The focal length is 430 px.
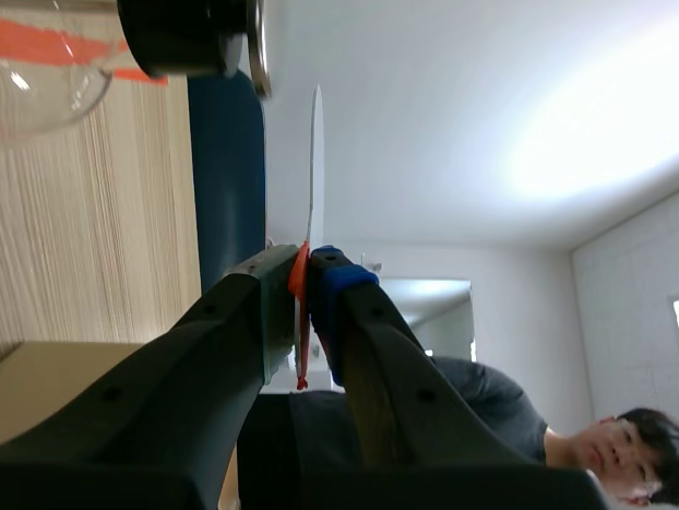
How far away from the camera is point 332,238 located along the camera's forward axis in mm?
2787

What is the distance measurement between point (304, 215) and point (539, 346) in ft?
5.533

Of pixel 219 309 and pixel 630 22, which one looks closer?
pixel 219 309

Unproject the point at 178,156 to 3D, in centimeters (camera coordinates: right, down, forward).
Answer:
(-17.7, -10.8, 47.2)

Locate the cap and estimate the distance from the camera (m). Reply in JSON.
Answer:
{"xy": [255, 42], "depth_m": 0.124}

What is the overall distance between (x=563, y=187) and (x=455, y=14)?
3.970 ft

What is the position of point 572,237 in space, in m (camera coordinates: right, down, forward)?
(1.448, -0.109, 2.609)

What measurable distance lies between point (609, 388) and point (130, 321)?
2795mm

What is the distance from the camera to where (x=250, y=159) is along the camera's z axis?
586 mm

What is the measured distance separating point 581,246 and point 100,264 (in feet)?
9.734

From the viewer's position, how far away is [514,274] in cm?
281.2

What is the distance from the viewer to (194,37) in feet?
0.394

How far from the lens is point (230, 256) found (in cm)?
60.7

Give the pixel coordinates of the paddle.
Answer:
(316,168)

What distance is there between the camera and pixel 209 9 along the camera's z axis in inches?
4.53

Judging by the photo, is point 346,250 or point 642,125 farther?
point 346,250

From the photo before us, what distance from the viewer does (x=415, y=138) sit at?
1.737m

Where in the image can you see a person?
(537, 430)

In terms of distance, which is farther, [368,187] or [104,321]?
[368,187]

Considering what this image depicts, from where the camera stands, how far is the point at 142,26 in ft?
0.389
